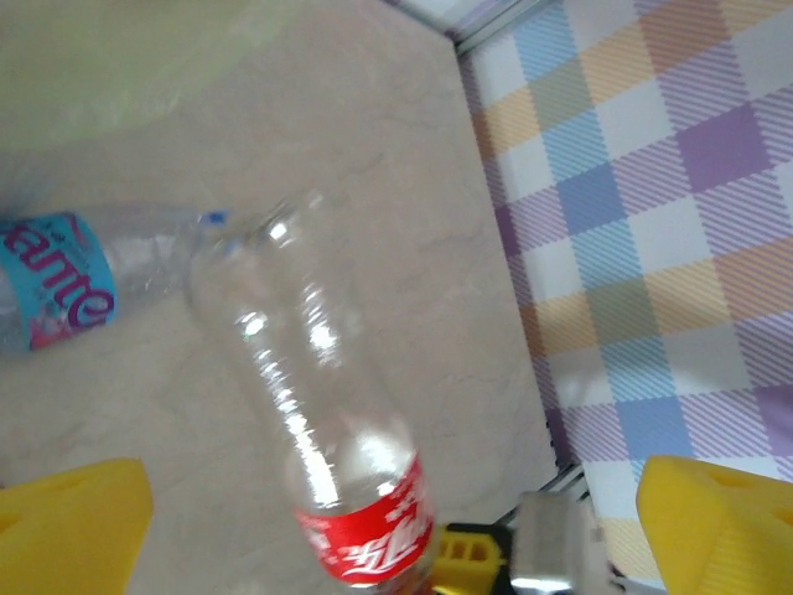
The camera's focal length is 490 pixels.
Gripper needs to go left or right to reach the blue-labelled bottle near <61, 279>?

left

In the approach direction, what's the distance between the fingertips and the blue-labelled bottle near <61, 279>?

164mm

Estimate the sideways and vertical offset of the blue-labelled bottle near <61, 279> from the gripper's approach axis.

172mm left; 29mm down

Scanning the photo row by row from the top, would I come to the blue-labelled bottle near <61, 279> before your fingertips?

yes

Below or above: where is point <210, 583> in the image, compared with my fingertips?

below

